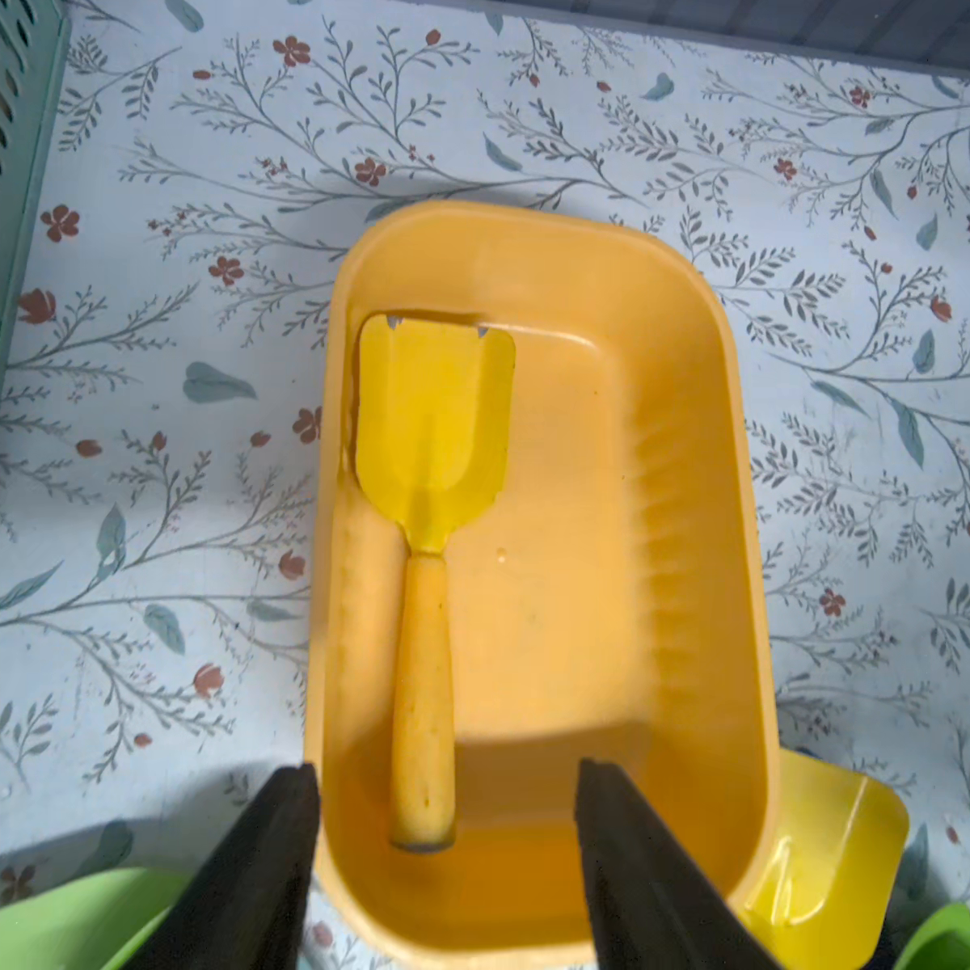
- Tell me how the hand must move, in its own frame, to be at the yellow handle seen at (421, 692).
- left by 0.6 centimetres, then down by 7.2 centimetres, then forward by 8.9 centimetres
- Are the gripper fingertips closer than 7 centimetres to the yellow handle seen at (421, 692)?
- no
